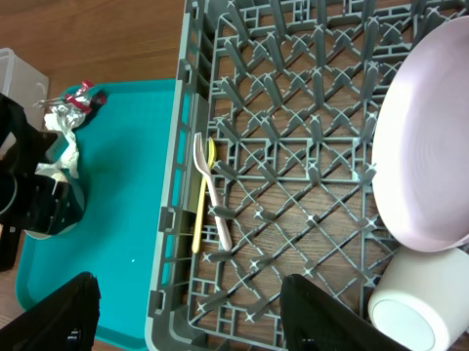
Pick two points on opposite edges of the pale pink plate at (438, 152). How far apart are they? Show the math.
Physical size ≈ 18.2 cm
Edges: (438, 27), (438, 250)
Apparent size = 250 - 27 = 223 px
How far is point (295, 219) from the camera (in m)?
0.397
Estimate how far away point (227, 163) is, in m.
0.441
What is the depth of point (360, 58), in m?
0.398
